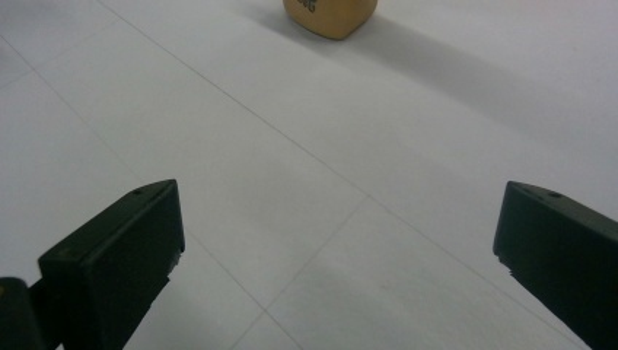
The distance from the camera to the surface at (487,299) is 6.7 in.
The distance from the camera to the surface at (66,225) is 8.1 in.
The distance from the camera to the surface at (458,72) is 9.8 in.
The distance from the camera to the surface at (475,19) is 11.0 in.
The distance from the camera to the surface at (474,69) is 9.9 in.
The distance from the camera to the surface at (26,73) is 11.1 in.
